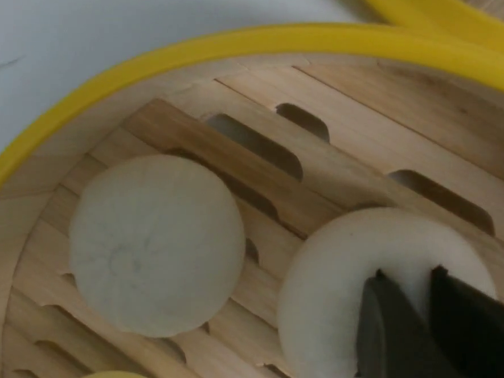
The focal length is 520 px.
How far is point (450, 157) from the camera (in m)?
0.14
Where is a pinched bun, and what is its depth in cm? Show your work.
Location: (331, 296)
Endpoints: (281, 347), (455, 231)
Apparent size = sqrt((455 - 281)^2 + (347 - 231)^2) = 209 px
Real size: about 5.5 cm
Distance from the camera = focal length * real size / apparent size = 520 * 5.5 / 209 = 13.7 cm
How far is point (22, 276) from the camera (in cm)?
18.5
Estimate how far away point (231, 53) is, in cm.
13.2
